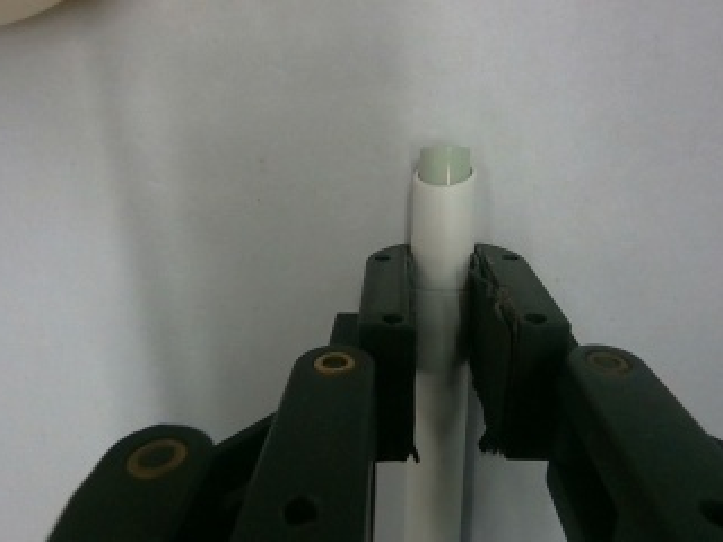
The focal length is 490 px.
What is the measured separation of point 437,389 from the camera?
0.316 feet

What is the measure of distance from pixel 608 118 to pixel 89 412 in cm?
14.9

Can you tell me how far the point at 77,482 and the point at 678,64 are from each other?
183 millimetres

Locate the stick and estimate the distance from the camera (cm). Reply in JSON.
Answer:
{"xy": [439, 281], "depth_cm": 9.3}

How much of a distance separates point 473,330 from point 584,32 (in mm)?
67

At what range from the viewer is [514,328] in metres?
0.072

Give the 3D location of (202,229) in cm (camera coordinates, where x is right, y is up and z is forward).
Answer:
(-3.9, 1.0, 12.3)

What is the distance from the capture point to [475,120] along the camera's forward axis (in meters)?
0.107

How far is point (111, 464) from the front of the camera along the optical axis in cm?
5.8

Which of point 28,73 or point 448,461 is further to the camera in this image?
point 28,73

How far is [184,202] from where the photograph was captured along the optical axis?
12.3 cm

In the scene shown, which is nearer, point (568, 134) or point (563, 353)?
point (563, 353)

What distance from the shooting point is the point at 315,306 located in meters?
0.120

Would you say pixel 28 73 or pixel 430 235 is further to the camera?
pixel 28 73

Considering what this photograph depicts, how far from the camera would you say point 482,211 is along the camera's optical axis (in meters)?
0.109

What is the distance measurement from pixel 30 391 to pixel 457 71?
14.0 cm

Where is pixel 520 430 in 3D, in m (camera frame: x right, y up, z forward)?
(0.025, -0.025, 0.075)

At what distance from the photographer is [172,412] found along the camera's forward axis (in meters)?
0.133
